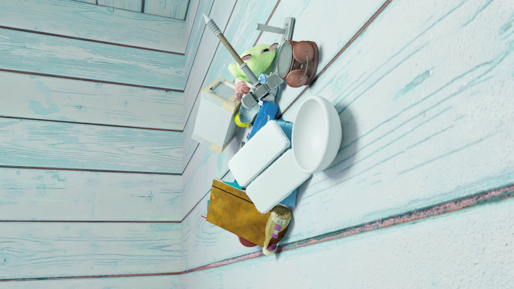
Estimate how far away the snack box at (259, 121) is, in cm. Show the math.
Edge pixels: (273, 103), (233, 185)
Actual size ≈ 28.9 cm
Size in pixels = sqrt((273 - 233)^2 + (185 - 103)^2) = 91 px
Focal length ≈ 370 px
Depth = focal length * actual size / size in pixels = 370 * 28.9 / 91 = 117.5 cm
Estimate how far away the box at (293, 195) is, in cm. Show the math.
Edge pixels: (285, 120), (288, 207)
Actual size ≈ 24.4 cm
Size in pixels = sqrt((288 - 285)^2 + (207 - 120)^2) = 87 px
Depth = focal length * actual size / size in pixels = 370 * 24.4 / 87 = 103.8 cm
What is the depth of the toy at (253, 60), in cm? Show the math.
Edge pixels: (234, 76), (278, 44)
Actual size ≈ 18.7 cm
Size in pixels = sqrt((278 - 234)^2 + (76 - 44)^2) = 54 px
Depth = focal length * actual size / size in pixels = 370 * 18.7 / 54 = 128.1 cm
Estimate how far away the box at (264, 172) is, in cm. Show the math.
Edge pixels: (248, 140), (289, 195)
Actual size ≈ 18.3 cm
Size in pixels = sqrt((289 - 248)^2 + (195 - 140)^2) = 69 px
Depth = focal length * actual size / size in pixels = 370 * 18.3 / 69 = 98.1 cm
